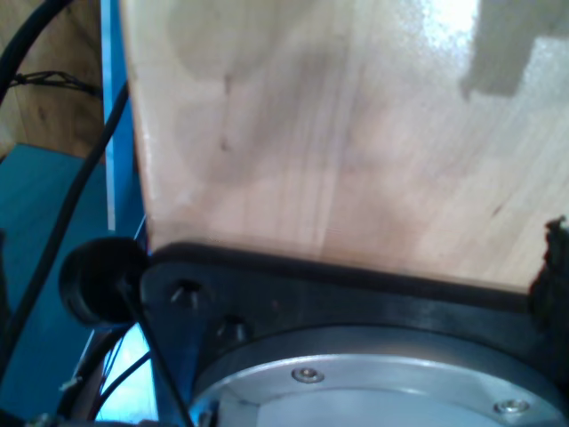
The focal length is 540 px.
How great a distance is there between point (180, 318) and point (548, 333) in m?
0.09

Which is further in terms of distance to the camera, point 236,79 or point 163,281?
point 163,281

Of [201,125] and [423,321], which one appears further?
[423,321]

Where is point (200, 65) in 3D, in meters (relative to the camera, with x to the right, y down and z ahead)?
(-0.015, -0.027, 0.098)

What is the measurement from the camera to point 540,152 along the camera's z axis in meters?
0.10

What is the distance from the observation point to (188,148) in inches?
4.39

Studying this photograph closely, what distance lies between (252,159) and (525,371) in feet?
0.29

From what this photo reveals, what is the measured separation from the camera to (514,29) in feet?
0.29

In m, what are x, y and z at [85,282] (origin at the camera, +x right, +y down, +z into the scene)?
(-0.052, 0.017, 0.143)

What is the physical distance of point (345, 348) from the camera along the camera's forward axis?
0.434 feet

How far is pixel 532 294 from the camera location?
13.1 cm

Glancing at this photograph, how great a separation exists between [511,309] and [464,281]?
1.3 cm

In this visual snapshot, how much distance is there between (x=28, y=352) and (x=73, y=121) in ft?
1.62

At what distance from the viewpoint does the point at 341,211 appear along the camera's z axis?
120 mm

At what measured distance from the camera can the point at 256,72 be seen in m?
0.10

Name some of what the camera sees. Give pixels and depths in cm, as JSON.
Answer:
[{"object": "black mount", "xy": [356, 294], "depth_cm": 13.2}]

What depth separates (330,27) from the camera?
91mm

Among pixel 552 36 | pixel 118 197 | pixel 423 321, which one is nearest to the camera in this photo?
pixel 552 36
